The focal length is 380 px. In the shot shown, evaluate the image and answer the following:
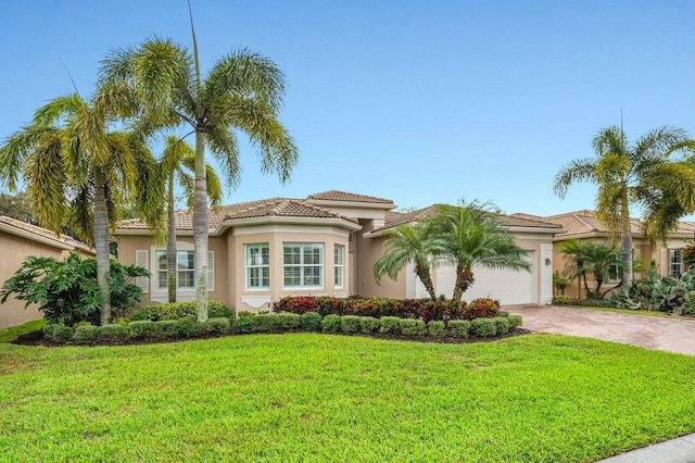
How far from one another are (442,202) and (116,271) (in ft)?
35.8

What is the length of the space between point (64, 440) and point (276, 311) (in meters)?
8.22

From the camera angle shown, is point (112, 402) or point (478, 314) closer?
point (112, 402)

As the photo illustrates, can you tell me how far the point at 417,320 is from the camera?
10.6 meters

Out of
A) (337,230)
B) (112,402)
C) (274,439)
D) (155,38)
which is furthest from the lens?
(337,230)

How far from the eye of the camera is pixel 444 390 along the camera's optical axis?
18.9ft

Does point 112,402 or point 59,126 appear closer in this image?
point 112,402

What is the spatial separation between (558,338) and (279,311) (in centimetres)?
811

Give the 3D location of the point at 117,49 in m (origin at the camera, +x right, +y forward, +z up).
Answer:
(-6.52, 10.77, 5.16)

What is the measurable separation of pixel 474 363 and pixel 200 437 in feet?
17.3

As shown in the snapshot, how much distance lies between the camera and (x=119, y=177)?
11047mm

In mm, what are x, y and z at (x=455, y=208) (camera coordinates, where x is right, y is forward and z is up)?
(3495, 12281, 755)

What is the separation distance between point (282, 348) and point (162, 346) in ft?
10.2

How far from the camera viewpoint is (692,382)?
632 centimetres

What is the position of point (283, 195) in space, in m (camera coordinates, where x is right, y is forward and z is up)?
(-3.67, 21.95, 2.10)

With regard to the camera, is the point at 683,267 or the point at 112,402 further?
the point at 683,267

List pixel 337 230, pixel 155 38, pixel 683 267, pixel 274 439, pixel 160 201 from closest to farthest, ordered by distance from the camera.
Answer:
pixel 274 439
pixel 155 38
pixel 160 201
pixel 337 230
pixel 683 267

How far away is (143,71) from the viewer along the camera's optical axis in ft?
31.9

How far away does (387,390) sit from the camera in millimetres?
5805

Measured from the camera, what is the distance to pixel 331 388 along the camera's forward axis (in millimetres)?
5887

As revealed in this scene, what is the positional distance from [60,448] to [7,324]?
13.5m

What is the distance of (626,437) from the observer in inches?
169

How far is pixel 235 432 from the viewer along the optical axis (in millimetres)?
4422
